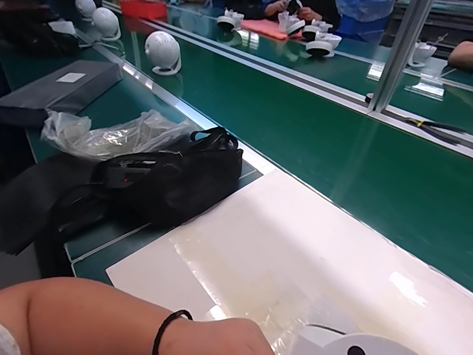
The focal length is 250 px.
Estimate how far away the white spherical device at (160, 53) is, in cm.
88.8
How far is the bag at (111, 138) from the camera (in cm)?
51.8
